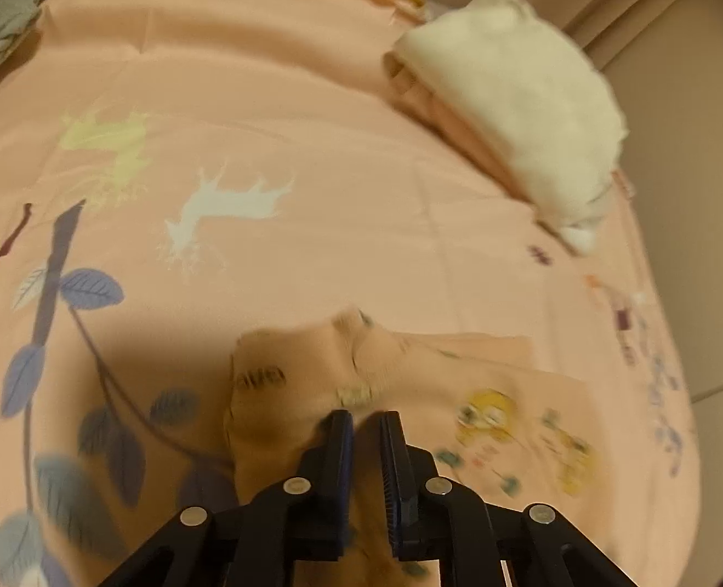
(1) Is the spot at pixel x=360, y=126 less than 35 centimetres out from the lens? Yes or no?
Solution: Yes
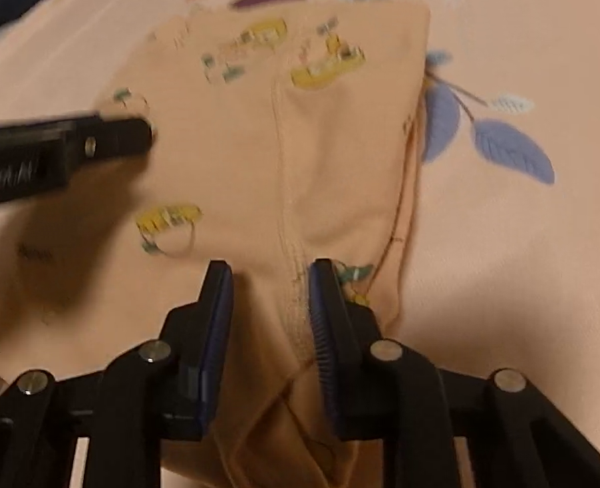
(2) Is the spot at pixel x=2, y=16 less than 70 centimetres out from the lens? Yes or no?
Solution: Yes
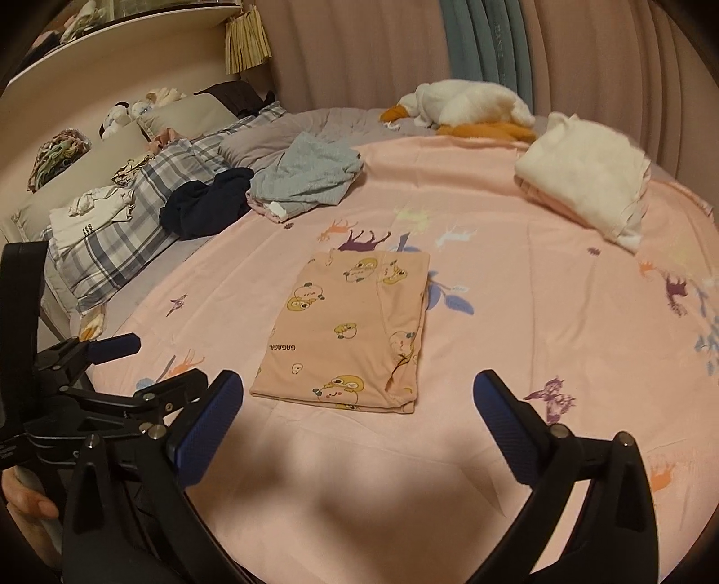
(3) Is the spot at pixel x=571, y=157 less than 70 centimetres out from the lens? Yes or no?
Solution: Yes
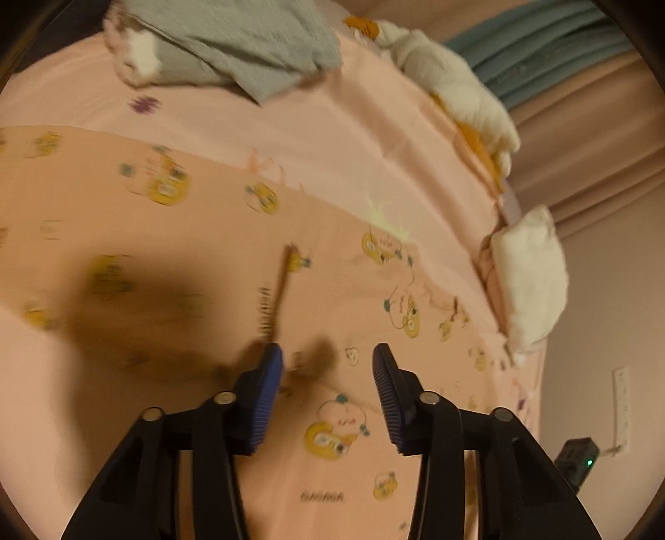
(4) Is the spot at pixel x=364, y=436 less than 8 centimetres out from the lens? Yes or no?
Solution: No
